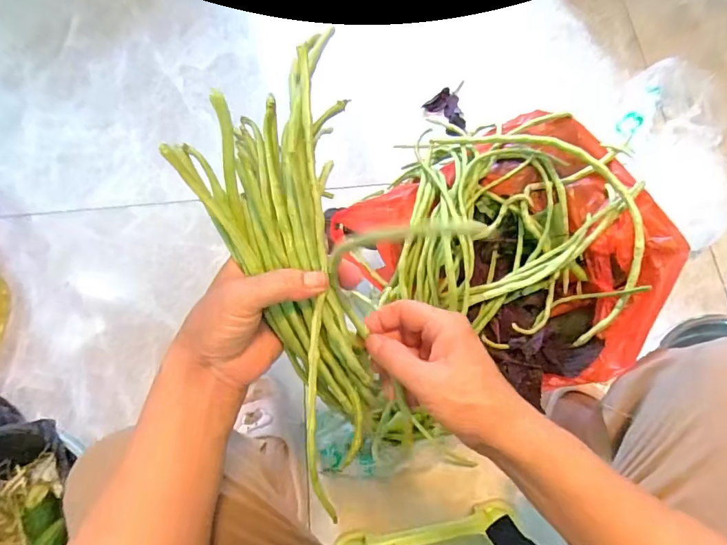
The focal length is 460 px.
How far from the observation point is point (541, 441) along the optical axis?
0.955ft

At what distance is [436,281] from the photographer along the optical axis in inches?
21.97

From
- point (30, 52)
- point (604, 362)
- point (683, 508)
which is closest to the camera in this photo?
point (683, 508)

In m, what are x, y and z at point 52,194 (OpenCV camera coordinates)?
(-0.655, -0.165, 0.980)

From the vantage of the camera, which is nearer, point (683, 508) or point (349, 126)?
point (683, 508)

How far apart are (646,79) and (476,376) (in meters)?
0.96

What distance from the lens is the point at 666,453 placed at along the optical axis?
391mm

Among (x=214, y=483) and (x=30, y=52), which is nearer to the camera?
(x=214, y=483)

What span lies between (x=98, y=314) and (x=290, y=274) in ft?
2.44

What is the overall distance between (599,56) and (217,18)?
89.0 cm

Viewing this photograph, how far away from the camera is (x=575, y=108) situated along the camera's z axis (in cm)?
99.3

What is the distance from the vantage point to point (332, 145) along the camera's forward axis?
100.1 cm

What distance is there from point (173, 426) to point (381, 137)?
0.83 m

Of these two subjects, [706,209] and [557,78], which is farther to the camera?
[557,78]

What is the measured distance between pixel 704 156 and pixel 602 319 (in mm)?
502

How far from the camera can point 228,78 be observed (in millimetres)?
1075

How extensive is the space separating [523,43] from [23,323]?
1239mm

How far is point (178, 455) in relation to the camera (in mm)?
292

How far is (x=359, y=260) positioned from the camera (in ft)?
2.18

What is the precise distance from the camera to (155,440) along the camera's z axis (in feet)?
0.95

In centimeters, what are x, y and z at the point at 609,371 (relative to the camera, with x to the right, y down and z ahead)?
(28.5, 11.5, 53.8)

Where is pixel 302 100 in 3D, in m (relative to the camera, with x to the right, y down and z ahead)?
(-0.040, -0.114, 0.306)

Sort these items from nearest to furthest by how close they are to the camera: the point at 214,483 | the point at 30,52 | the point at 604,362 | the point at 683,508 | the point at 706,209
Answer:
the point at 214,483 → the point at 683,508 → the point at 604,362 → the point at 706,209 → the point at 30,52
